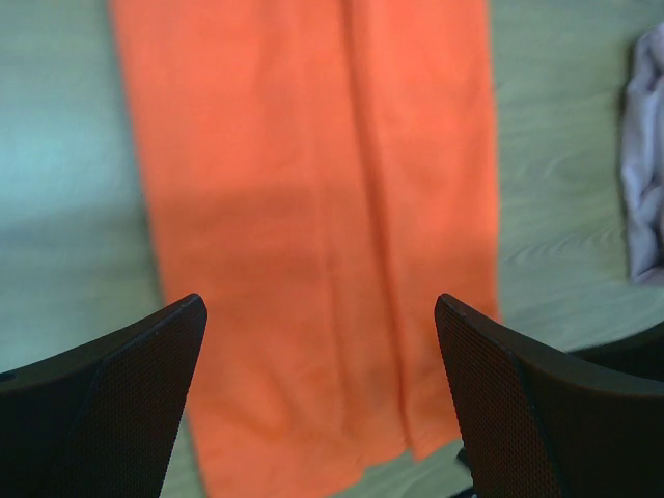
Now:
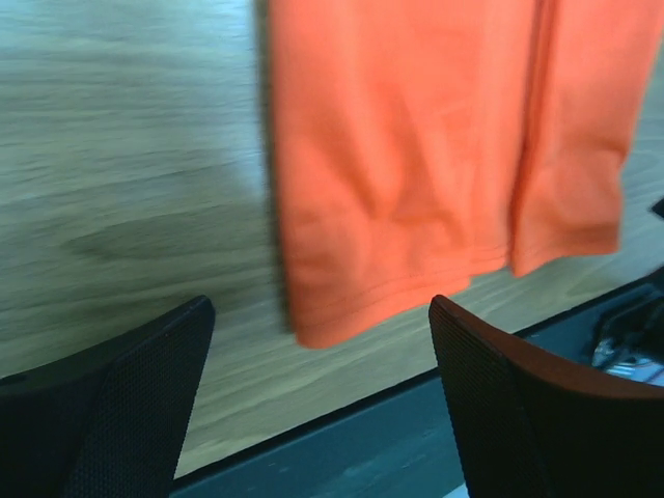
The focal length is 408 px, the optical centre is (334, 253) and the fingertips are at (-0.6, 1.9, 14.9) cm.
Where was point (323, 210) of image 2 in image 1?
[223, 447]
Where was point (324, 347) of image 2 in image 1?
out of view
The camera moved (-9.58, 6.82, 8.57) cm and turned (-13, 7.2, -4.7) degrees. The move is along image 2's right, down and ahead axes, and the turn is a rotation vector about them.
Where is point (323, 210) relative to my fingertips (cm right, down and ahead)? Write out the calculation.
Same point in image 1: (223, 447)
Lens distortion: small
With the camera's turn undone = (223, 447) rotated by (13, -7.2, 4.7) degrees = (165, 338)
Shift in x = 165 - 323 = -158 px
Pixels from centre = 165 - 334 = -169 px
Depth = (focal length · move right - pixels from centre · move ahead) / shift = (408 · (-9.58) - (-169) · 8.57) / (-158) = (-3908.64 - (-1448.33)) / (-158) = -2460.31 / (-158) = 15.6 cm
Right of the camera = (x - centre x) · depth / focal length = (323 - 334) · 15.6 / 408 = -0.4 cm
Down from the camera = (y - centre y) · depth / focal length = (210 - 253) · 15.6 / 408 = -1.6 cm
From the fingertips = (right, down, depth) - fingertips = (-0.4, -1.6, 15.6) - (-0.6, 1.9, 14.9) = (0.2, -3.5, 0.7) cm
Between the fingers? no
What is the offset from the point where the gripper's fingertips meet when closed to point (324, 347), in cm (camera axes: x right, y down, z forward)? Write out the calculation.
Same point in image 1: out of view, so can't triangulate
Depth ≈ 17.1 cm
Right of the camera = (x - centre x) · depth / focal length = (324 - 334) · 17.1 / 408 = -0.4 cm
Down from the camera = (y - centre y) · depth / focal length = (347 - 253) · 17.1 / 408 = 3.9 cm
From the fingertips = (right, down, depth) - fingertips = (-0.4, 3.9, 17.1) - (-0.6, 1.9, 14.9) = (0.2, 2.0, 2.2) cm
Between the fingers? no
